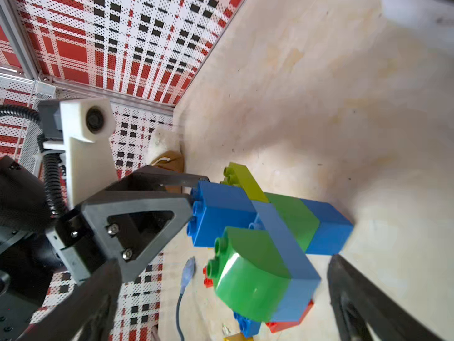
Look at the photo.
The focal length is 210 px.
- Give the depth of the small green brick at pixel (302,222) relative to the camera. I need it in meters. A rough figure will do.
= 0.17
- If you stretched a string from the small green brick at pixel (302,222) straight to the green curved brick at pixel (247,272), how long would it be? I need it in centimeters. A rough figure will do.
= 7
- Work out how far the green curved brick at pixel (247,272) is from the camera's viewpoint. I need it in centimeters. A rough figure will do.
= 11
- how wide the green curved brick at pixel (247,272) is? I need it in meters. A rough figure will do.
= 0.04
